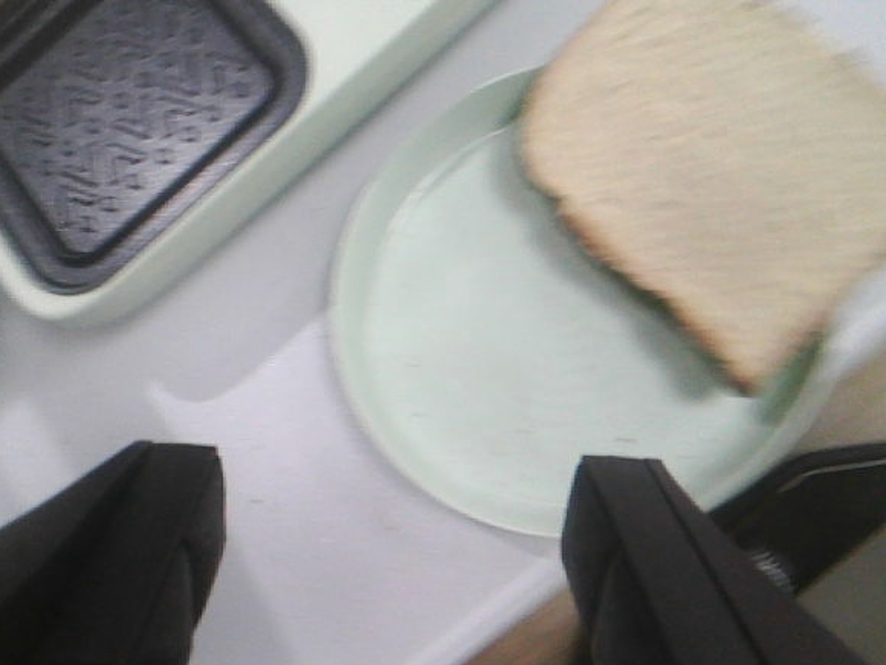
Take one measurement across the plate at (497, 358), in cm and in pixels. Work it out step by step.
True size ≈ 17.5 cm
Edge pixels: (373, 182), (711, 503)
Apparent size = √((711 − 373)² + (503 − 182)²) = 466 px
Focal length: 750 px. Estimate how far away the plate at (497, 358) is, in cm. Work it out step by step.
Distance from the camera = focal length × true size / apparent size = 750 × 17.5 / 466 = 28.2 cm
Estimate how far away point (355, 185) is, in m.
0.333
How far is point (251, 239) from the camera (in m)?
0.339
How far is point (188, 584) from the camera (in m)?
0.095
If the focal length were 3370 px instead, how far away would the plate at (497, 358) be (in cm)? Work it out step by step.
Distance from the camera = focal length × true size / apparent size = 3370 × 17.5 / 466 = 126.6 cm
